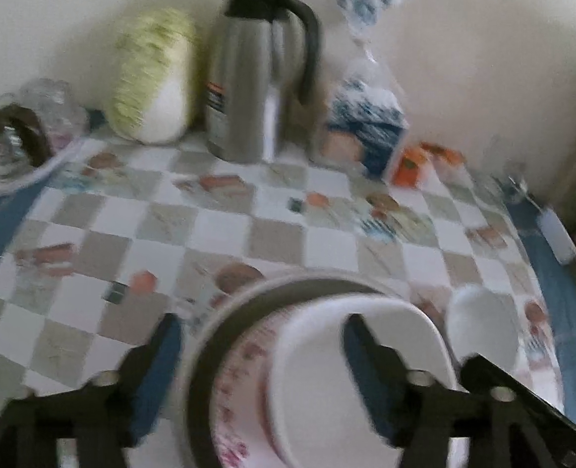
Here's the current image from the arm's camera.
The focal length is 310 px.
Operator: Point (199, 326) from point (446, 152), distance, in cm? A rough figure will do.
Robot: 50 centimeters
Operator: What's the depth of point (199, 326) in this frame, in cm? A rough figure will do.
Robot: 28 centimeters
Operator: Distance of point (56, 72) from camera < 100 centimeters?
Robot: yes
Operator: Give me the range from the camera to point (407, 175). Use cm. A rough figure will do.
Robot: 46 centimeters
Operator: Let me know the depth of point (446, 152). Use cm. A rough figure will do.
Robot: 50 centimeters
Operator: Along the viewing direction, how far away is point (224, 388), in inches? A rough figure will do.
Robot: 7 inches
